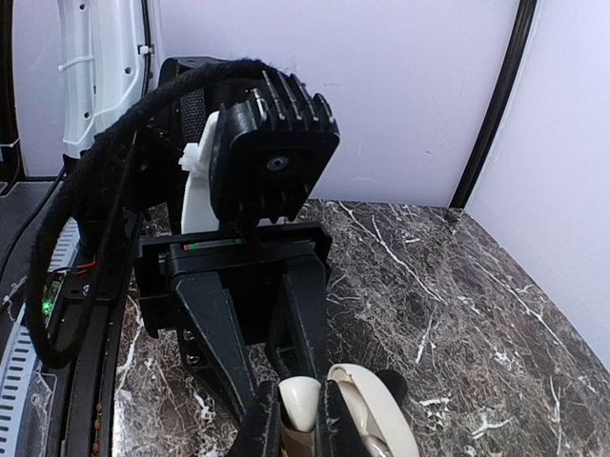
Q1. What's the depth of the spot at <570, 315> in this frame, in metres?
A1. It's 0.466 metres away.

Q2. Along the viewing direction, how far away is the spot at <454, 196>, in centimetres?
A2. It's 79.0 centimetres away.

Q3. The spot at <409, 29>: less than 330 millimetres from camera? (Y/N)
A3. N.

